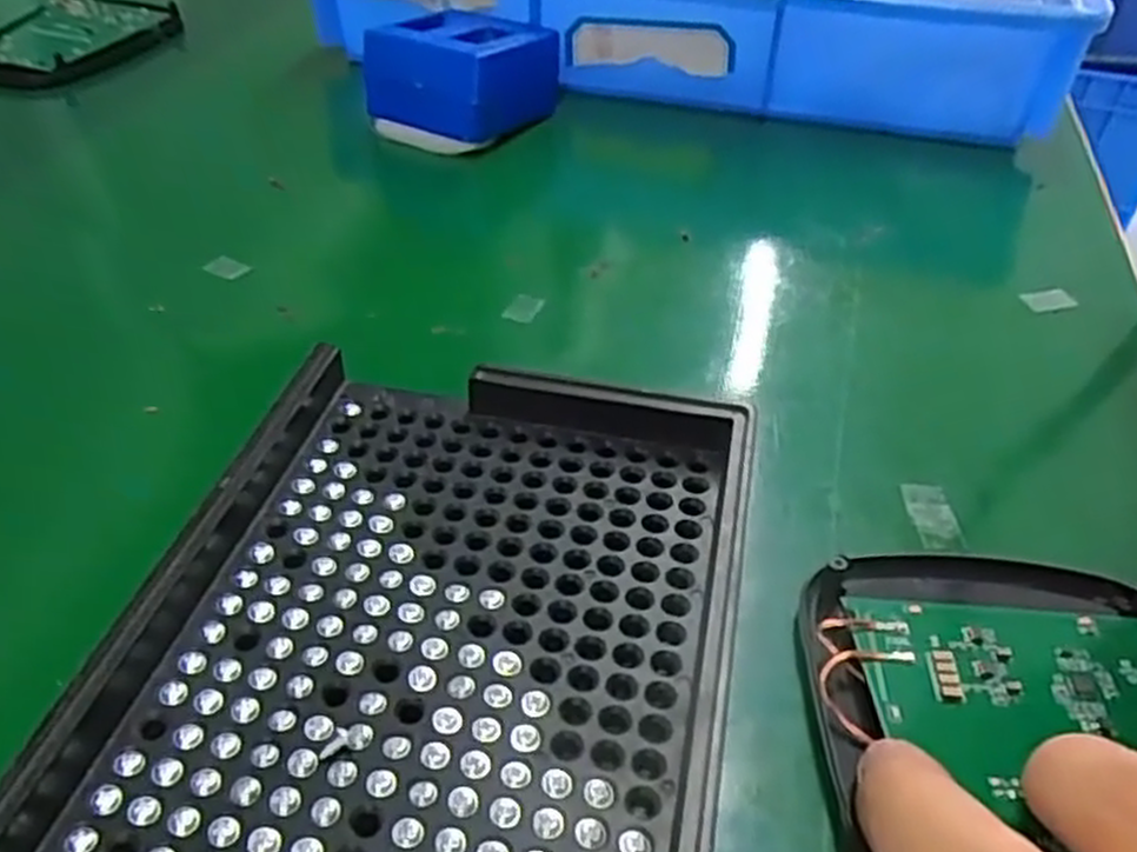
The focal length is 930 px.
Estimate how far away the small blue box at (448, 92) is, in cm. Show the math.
Endpoints: (363, 83), (559, 83)
Real size: about 6.9 cm
Apparent size = 559 - 363 = 196 px
Distance = focal length * real size / apparent size = 930 * 6.9 / 196 = 32.7 cm
